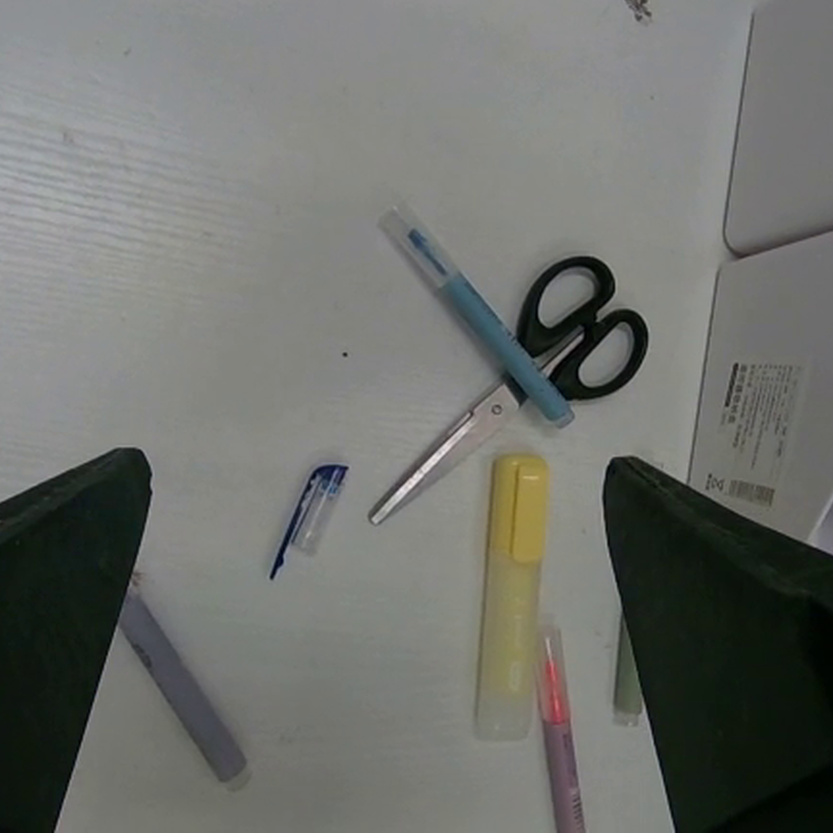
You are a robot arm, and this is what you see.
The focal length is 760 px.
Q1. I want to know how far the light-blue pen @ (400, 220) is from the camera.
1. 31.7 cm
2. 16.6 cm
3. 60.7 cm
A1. 1. 31.7 cm

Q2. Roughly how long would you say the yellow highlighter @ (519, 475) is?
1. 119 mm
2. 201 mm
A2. 1. 119 mm

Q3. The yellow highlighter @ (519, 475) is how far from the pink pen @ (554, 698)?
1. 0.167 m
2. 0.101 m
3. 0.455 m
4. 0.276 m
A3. 2. 0.101 m

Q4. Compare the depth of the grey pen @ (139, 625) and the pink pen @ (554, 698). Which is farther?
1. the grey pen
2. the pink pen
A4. 2. the pink pen

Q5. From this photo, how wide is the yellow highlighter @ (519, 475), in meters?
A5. 0.023 m

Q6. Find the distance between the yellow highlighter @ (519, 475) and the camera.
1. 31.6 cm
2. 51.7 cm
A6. 1. 31.6 cm

